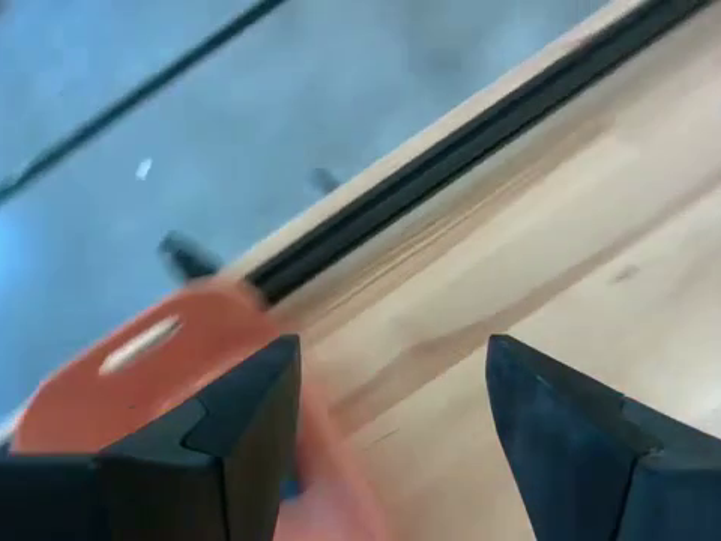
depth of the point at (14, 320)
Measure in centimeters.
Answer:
about 146.9 centimeters
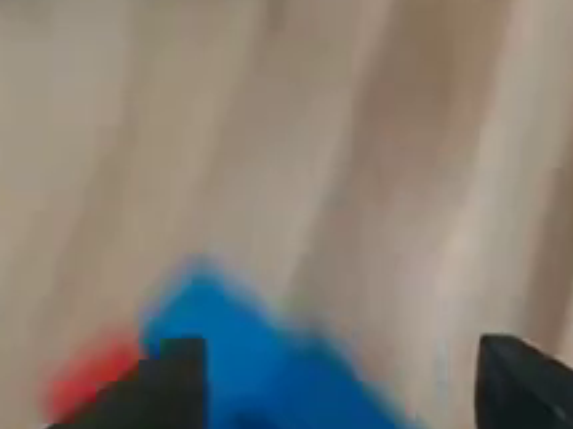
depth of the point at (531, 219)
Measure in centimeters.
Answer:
about 28.8 centimeters
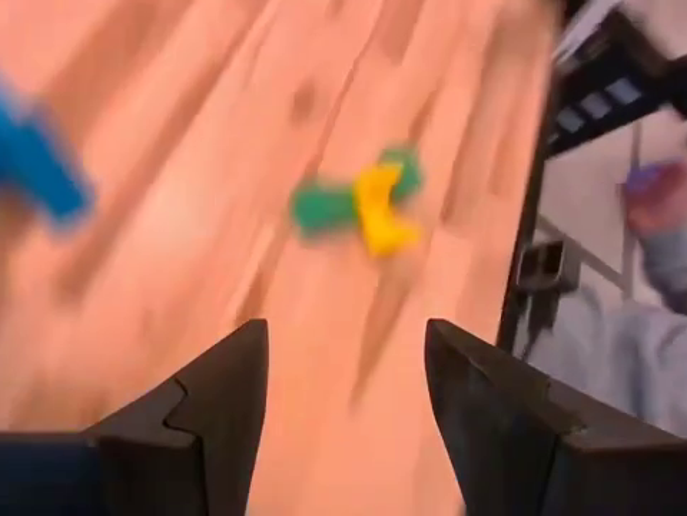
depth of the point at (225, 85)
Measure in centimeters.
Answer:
about 34.3 centimeters
